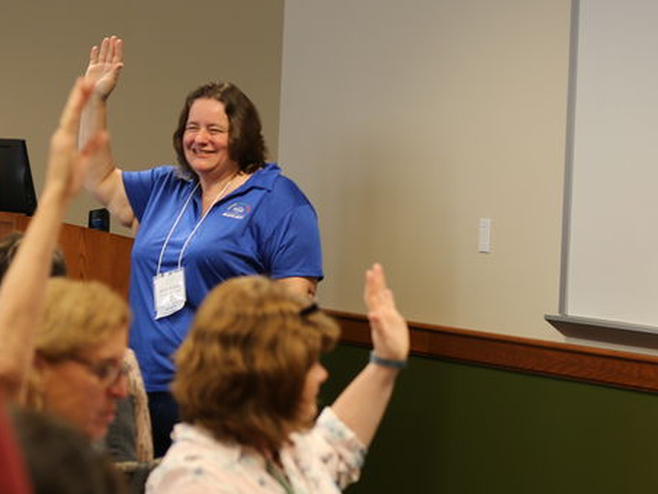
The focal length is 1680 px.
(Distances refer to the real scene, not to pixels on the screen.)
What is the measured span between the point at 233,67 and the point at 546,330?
7.49ft

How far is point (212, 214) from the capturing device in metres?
5.68

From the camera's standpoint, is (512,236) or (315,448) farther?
(512,236)

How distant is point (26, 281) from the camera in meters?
2.41

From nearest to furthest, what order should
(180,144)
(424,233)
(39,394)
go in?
(39,394), (180,144), (424,233)

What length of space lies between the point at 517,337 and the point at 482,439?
46 centimetres

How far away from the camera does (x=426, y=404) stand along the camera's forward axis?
678cm

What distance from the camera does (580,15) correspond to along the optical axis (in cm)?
612

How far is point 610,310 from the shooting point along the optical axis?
19.5 ft

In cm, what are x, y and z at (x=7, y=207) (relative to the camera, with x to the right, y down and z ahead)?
(-119, -15, 640)

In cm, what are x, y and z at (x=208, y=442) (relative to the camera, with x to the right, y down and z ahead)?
(-22, 36, 307)

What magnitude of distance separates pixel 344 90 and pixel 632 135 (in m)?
1.70

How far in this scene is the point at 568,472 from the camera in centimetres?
614

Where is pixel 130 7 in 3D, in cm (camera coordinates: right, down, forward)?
(-88, -106, 769)

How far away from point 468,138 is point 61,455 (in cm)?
500

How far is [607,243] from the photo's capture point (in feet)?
19.5

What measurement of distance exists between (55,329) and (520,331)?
363 centimetres

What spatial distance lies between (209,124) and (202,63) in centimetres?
221

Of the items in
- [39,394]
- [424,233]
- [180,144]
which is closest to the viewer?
[39,394]

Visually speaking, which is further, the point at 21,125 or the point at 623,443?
the point at 21,125

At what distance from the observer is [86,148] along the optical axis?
9.77 ft

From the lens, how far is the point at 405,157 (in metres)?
6.89

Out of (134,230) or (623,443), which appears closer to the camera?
(623,443)
